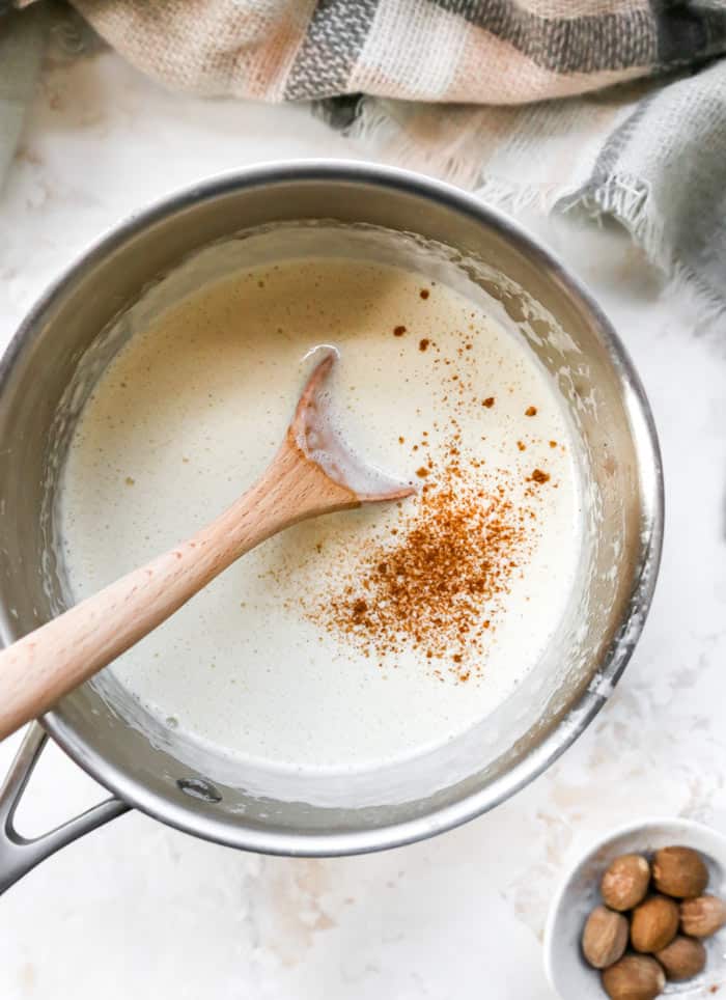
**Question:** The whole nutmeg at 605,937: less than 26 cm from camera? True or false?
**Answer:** false

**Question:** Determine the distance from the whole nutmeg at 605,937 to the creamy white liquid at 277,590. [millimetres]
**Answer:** approximately 168 mm

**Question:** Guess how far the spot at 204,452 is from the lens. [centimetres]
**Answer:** approximately 57.8 cm

